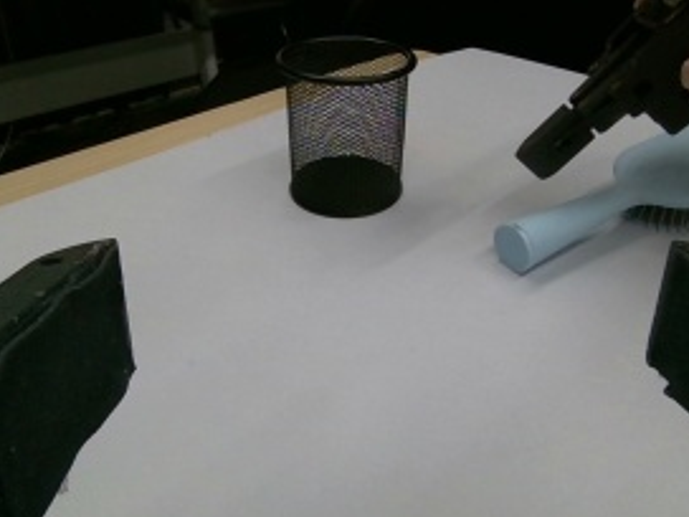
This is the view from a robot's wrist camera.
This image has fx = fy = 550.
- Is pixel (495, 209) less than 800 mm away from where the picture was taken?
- yes
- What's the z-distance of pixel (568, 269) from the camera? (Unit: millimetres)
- 334 mm
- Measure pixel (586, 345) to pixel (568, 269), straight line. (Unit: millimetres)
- 66 mm
